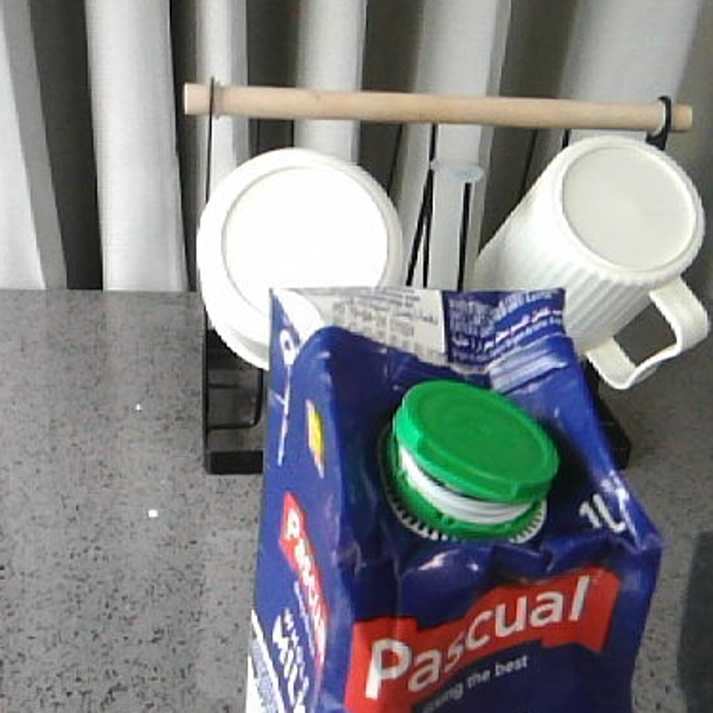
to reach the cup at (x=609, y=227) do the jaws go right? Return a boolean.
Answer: True
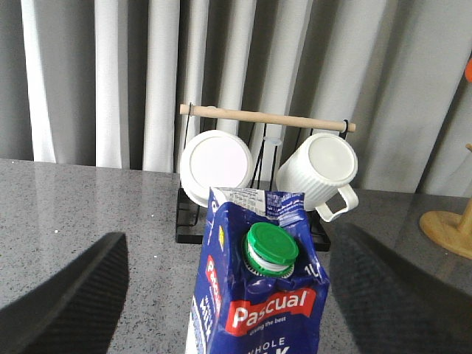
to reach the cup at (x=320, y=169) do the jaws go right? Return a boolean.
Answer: True
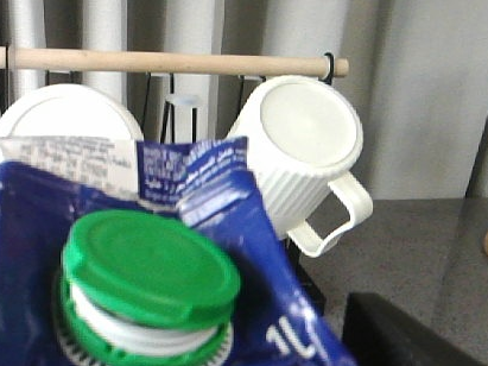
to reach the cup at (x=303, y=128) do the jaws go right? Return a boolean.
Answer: True
